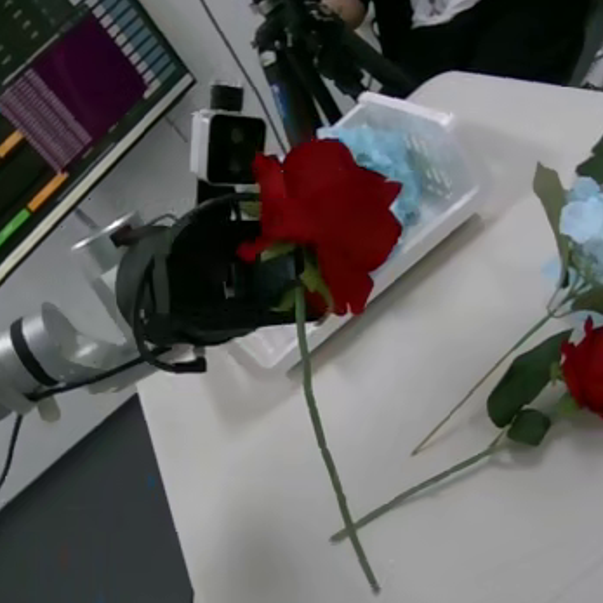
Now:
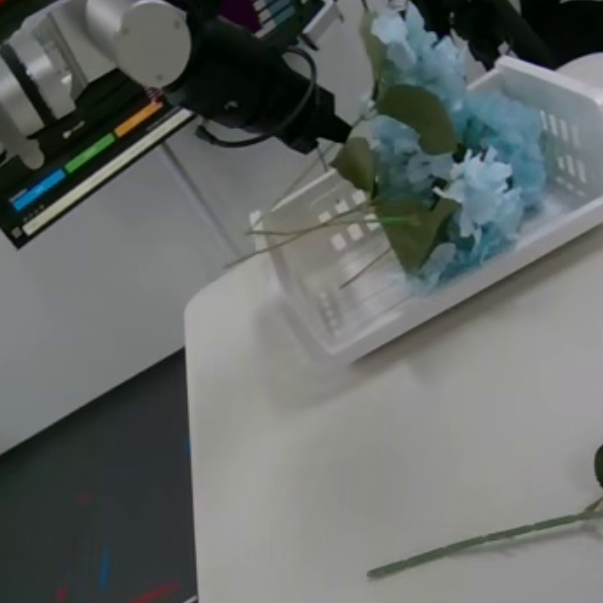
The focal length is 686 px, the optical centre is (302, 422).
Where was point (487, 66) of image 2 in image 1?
[353, 99]
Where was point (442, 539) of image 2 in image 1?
[385, 497]
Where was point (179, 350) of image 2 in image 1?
[126, 400]
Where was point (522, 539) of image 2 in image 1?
[446, 482]
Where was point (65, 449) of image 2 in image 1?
[32, 517]
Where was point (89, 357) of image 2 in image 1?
[40, 424]
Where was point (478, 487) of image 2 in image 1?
[406, 450]
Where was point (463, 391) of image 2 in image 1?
[382, 377]
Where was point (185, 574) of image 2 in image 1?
out of view
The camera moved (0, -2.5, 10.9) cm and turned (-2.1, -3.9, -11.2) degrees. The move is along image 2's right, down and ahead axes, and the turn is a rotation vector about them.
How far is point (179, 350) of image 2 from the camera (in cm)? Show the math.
Same point in image 1: (126, 400)
Lens distortion: small
Without the rotation = (126, 400) rotated by (2.1, 3.9, 11.2) degrees = (184, 347)
Shift in x = 184 − 179 = 5 px, too small to triangulate
Depth ≈ 272.3 cm
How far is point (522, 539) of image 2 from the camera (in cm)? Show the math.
Same point in image 1: (446, 482)
Lens distortion: small
Without the rotation = (446, 482) rotated by (2.1, 3.9, 11.2) degrees = (482, 489)
Shift in y = 489 − 539 = -50 px
Pixels from centre = 489 − 422 = 67 px
Depth = (focal length × move down − pixels from centre × move ahead) / shift = (686 × (-2.5) − 67 × 10.9) / (-50) = (-1715 − 730.3) / (-50) = -2445.3 / (-50) = 48.9 cm
